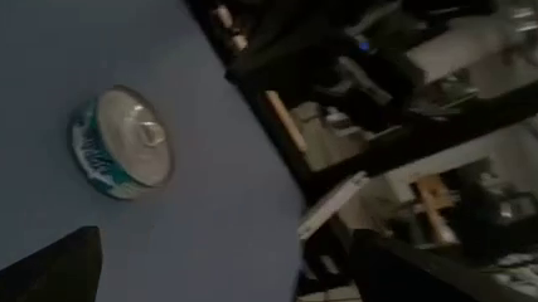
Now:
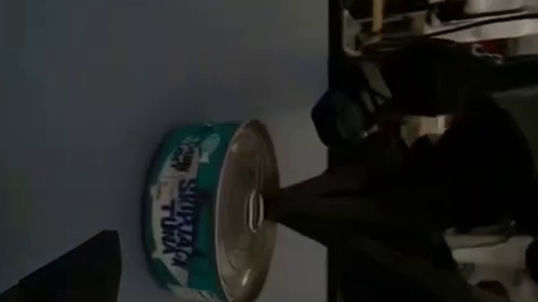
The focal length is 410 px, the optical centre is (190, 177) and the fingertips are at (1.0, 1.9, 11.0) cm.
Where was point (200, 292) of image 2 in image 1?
[124, 185]
